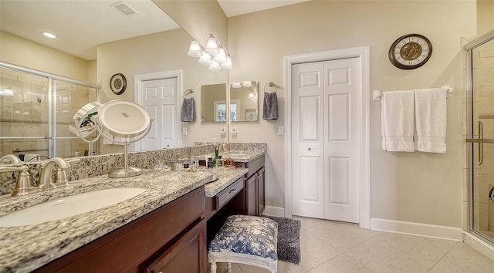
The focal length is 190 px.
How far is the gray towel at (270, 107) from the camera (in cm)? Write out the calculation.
Edge pixels: (271, 92), (271, 119)
Real size ≈ 35.4 cm
Size in the image = 119 − 92 = 27 px
Depth = focal length × real size ÷ size in the image = 190 × 35.4 ÷ 27 = 249.1 cm
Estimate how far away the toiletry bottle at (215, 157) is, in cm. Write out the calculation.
Edge pixels: (217, 148), (215, 165)
Real size ≈ 16.2 cm
Size in the image = √((217 − 215)² + (165 − 148)²) = 17 px
Depth = focal length × real size ÷ size in the image = 190 × 16.2 ÷ 17 = 181.1 cm
